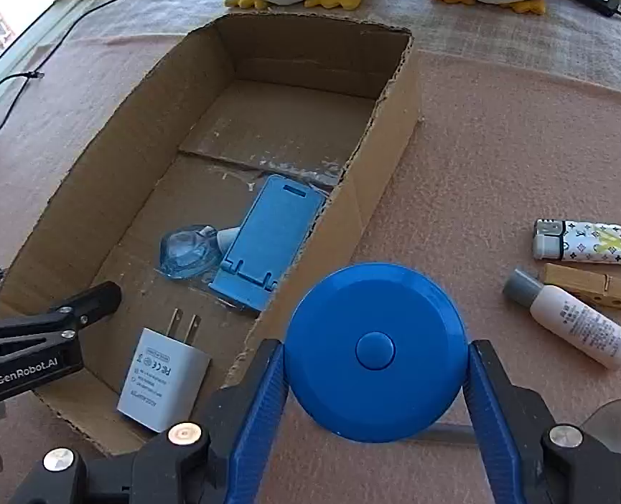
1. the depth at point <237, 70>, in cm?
32.4 centimetres
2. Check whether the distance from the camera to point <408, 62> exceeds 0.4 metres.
no
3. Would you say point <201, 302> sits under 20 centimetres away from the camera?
no
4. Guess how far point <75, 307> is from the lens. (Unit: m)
0.218 metres
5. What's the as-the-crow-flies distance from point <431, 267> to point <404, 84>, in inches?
3.8 inches
